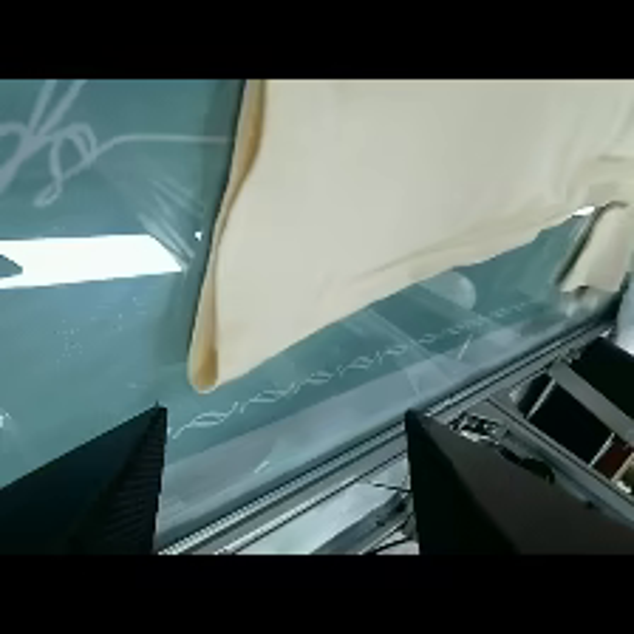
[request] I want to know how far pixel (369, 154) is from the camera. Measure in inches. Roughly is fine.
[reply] approximately 10 inches
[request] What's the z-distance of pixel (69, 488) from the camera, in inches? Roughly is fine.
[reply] approximately 3 inches
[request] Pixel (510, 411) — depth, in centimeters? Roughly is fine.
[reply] approximately 61 centimeters
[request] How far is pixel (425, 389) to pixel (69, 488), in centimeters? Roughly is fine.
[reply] approximately 39 centimeters
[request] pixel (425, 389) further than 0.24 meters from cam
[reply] yes
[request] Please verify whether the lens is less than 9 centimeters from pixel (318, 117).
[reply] no
